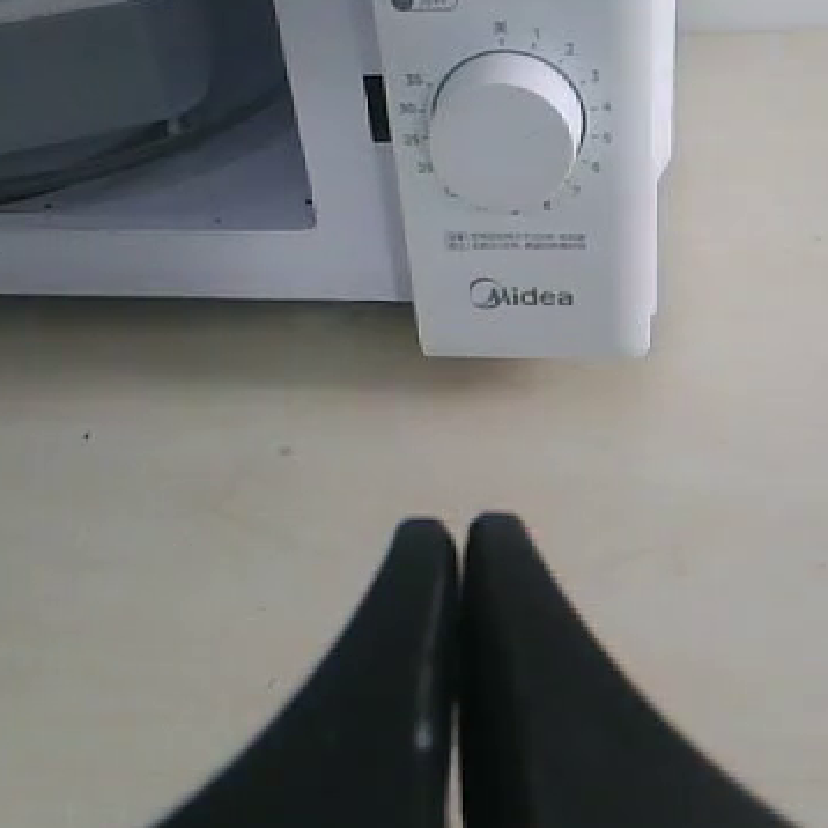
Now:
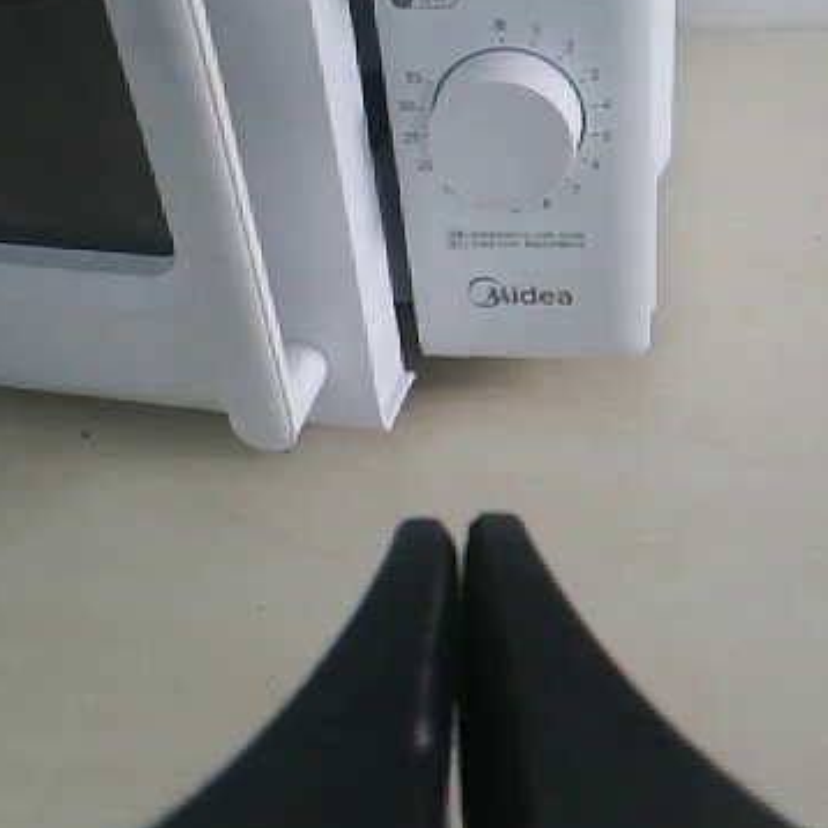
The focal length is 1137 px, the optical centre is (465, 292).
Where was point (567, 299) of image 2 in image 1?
[568, 300]
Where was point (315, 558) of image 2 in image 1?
[316, 558]
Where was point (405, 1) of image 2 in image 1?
[406, 3]
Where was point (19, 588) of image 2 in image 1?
[21, 587]
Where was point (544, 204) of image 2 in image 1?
[545, 206]
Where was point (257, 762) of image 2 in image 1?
on the gripper
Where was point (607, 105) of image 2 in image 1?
[607, 107]
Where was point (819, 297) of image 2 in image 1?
[820, 297]
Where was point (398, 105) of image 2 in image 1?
[398, 107]
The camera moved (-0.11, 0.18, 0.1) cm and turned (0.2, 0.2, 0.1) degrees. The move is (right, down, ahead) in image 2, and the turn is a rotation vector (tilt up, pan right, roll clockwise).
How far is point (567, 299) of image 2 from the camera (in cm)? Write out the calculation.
In image 1: (568, 300)
Lens distortion: small
With the camera's turn undone = (568, 300) rotated by (-0.2, -0.2, -0.1) degrees = (564, 304)
Disparity in y = 304 - 299 = 5 px, too small to triangulate
Depth ~ 37.6 cm
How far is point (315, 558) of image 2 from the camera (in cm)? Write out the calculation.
In image 1: (316, 558)
Lens distortion: small
With the camera's turn undone = (316, 558) rotated by (-0.2, -0.2, -0.1) degrees = (312, 563)
Disparity in y = 563 - 558 = 5 px, too small to triangulate
Depth ~ 35.4 cm
